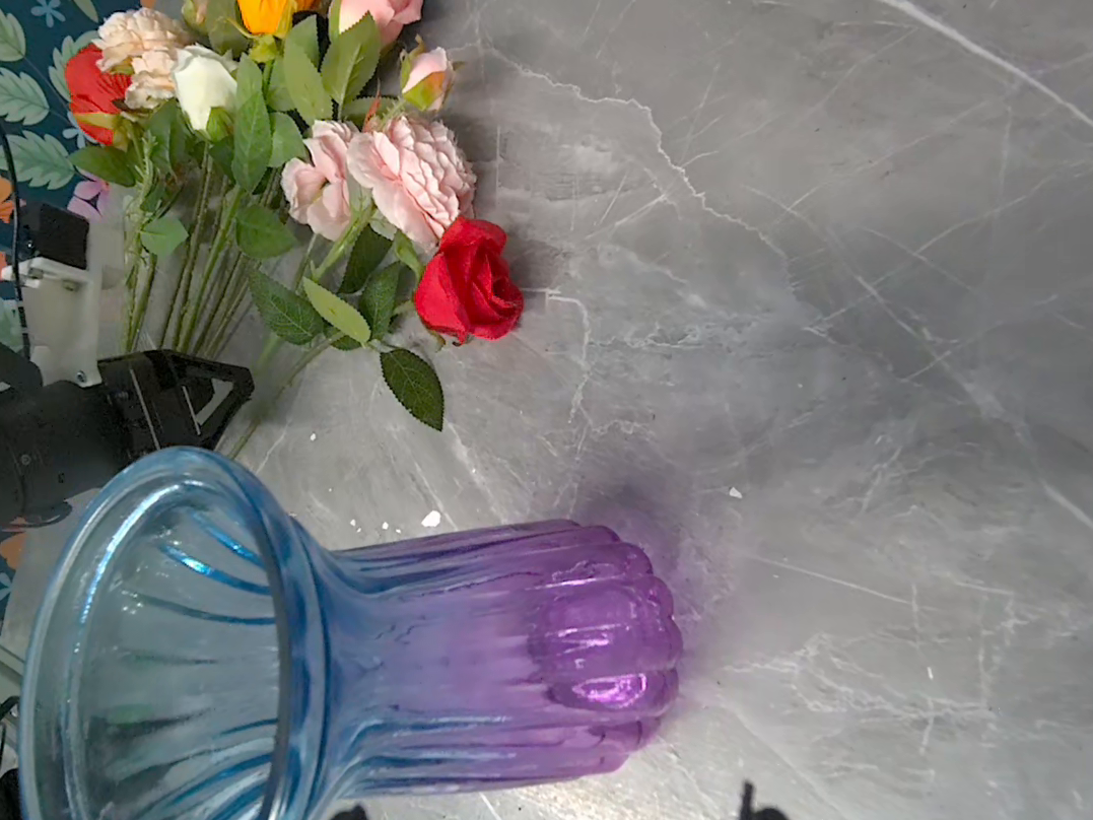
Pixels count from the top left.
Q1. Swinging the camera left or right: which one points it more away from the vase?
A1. Right.

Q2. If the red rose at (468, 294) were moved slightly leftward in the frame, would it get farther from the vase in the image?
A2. No.

